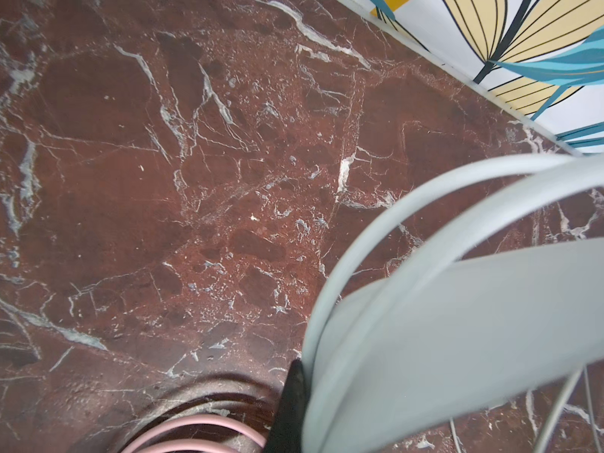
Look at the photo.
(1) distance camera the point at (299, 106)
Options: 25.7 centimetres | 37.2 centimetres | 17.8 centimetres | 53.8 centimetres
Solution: 25.7 centimetres
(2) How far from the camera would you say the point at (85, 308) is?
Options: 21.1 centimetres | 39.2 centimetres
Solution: 21.1 centimetres
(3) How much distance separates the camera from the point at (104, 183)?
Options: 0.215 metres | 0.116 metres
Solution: 0.215 metres
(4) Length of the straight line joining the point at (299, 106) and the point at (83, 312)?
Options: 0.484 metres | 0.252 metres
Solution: 0.252 metres
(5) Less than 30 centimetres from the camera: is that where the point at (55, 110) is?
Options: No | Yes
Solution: Yes
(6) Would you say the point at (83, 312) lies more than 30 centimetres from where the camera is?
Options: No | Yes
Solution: No
